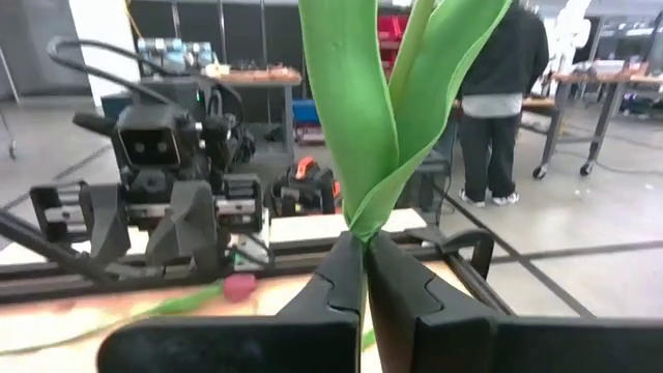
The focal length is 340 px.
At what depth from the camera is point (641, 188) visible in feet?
9.89

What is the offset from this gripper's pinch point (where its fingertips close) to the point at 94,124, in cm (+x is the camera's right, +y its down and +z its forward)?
(-21.5, -7.2, 17.4)

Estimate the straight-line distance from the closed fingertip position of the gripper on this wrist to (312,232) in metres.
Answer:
0.51

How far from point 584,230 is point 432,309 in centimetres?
284.8

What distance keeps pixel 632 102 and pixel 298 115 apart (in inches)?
183.61

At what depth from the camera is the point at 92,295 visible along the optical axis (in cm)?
46.3

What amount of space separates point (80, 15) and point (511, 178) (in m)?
5.00

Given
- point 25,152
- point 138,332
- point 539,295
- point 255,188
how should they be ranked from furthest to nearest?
1. point 25,152
2. point 539,295
3. point 255,188
4. point 138,332

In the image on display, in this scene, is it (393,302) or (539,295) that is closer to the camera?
(393,302)

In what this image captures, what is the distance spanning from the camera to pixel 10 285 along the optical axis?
0.46m

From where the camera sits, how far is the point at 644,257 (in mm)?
2023

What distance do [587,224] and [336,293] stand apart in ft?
9.72

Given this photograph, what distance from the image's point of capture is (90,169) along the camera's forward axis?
3.16 meters

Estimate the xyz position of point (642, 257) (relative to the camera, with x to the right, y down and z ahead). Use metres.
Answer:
(1.885, 0.425, 2.023)

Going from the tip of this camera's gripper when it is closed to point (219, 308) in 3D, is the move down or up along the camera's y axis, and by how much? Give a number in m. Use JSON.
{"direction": "down", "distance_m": 0.143}

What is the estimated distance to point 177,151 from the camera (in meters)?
0.29

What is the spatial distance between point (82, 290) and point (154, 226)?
11.03 inches

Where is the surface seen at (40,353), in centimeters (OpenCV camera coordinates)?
(-33.1, 18.8, 37.5)

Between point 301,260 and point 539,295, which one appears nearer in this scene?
point 301,260

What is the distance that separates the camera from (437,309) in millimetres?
60

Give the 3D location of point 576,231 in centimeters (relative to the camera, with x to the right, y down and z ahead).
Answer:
(167.7, 30.3, 229.1)

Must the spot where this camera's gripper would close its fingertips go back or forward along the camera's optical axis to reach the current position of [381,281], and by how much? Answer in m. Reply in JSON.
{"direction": "back", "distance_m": 0.029}

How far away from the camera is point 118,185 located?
0.28 metres

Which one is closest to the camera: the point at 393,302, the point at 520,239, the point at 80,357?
the point at 393,302

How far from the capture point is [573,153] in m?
3.88

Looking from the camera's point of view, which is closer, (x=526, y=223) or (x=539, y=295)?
(x=539, y=295)

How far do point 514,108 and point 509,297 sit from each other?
1.35 m
